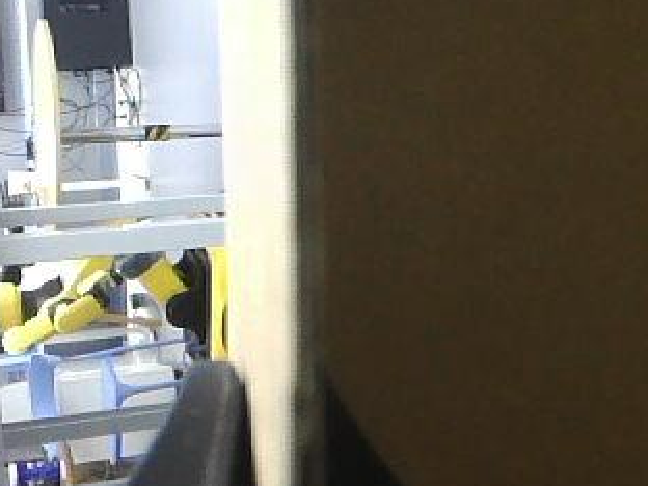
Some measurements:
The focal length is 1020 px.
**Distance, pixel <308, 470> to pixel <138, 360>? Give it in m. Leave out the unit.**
4.38

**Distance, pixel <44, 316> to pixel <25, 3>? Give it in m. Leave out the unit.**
1.98

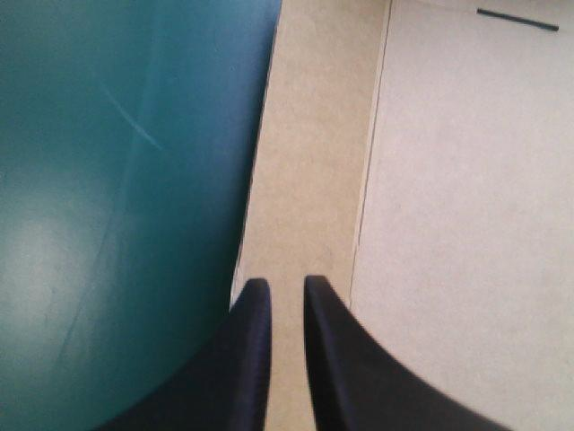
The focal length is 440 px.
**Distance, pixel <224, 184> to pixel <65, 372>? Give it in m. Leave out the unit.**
0.14

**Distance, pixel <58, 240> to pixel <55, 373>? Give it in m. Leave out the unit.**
0.07

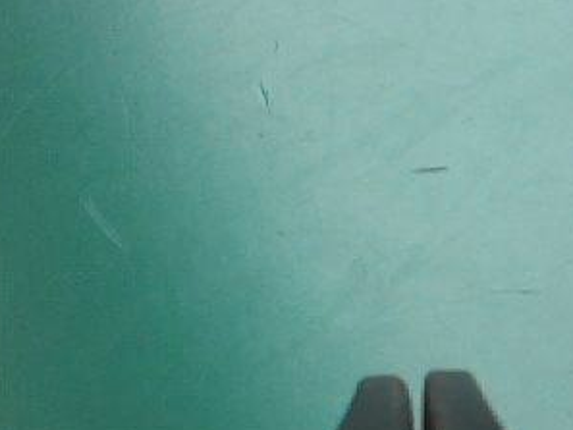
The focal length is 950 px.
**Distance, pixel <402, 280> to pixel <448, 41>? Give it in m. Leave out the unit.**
0.07

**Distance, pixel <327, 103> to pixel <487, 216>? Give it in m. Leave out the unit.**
0.05

